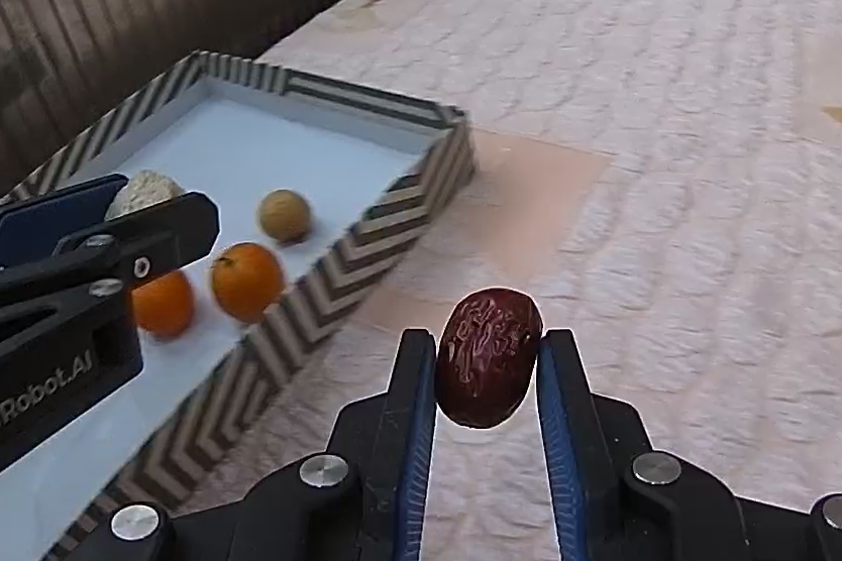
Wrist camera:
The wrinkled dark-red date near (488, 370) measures 18 mm across.
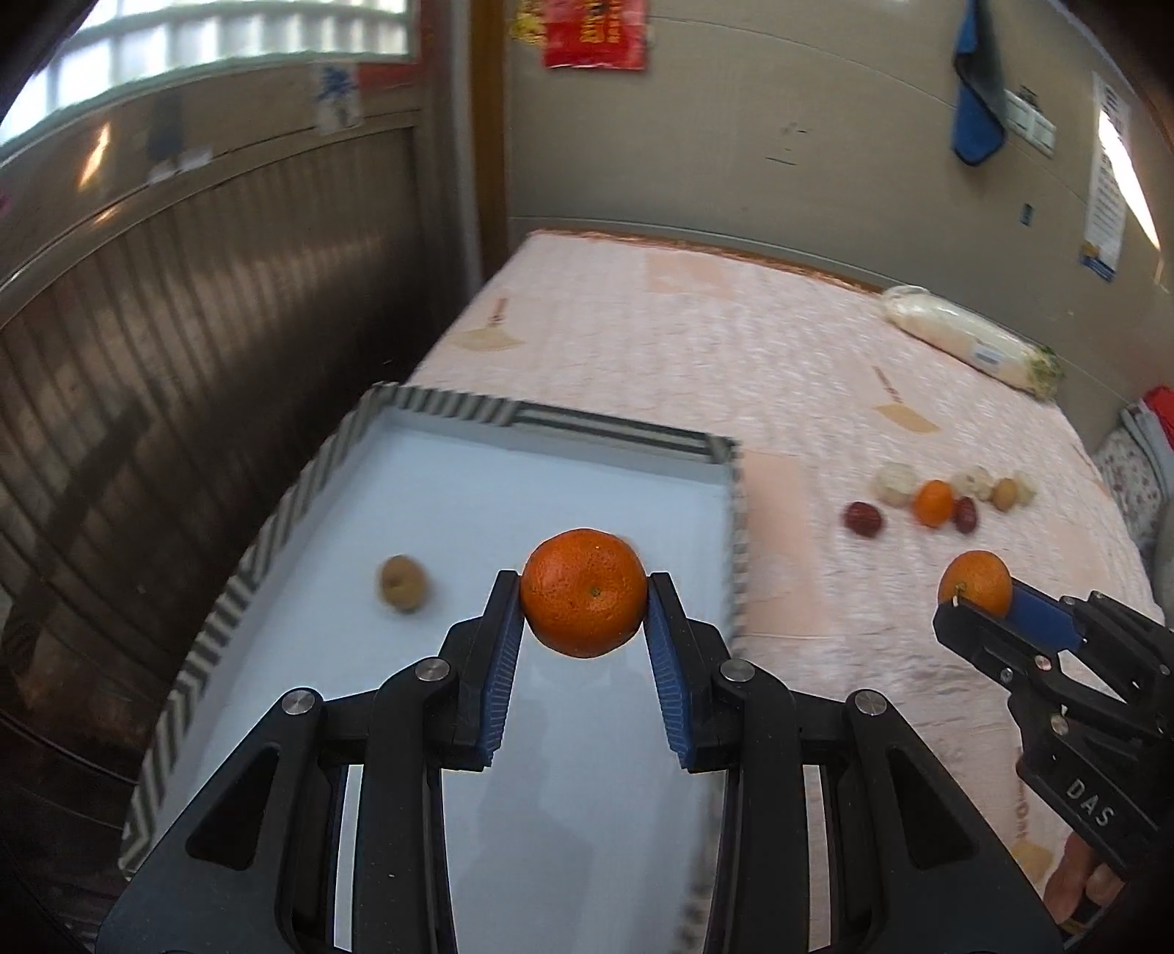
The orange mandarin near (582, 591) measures 31 mm across.
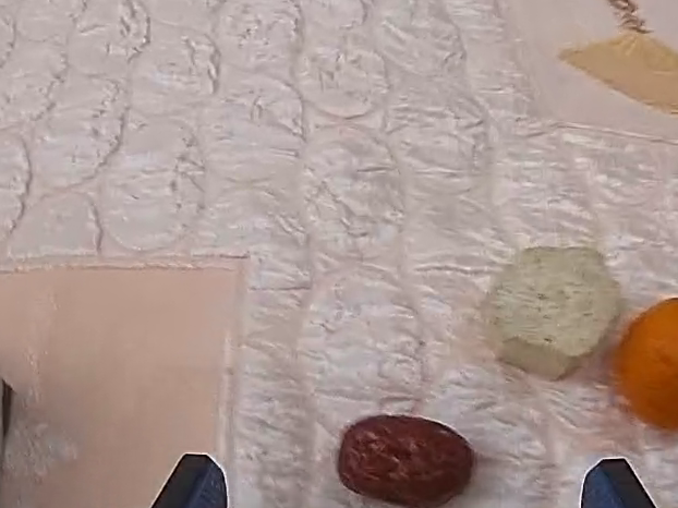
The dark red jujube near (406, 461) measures 20 mm across.
